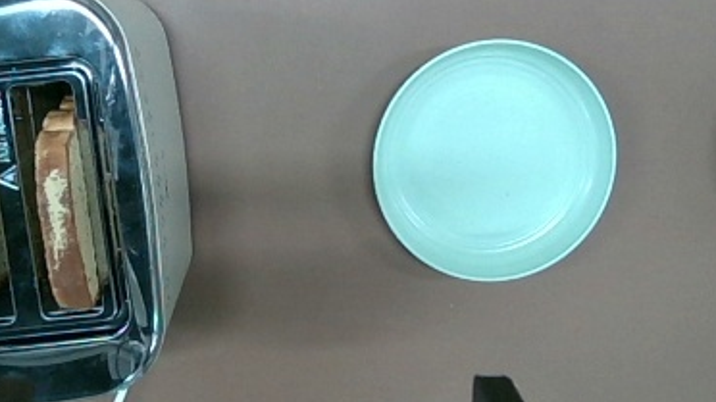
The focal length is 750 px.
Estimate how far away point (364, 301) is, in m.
0.632
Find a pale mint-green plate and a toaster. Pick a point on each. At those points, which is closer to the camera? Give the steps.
Pale mint-green plate: pixel (495, 149), depth ≈ 61.4 cm
Toaster: pixel (8, 49), depth ≈ 41.1 cm
Compare the depths: 41.1 < 61.4
Closer to the camera: toaster
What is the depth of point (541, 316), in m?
0.640
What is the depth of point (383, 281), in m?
0.631
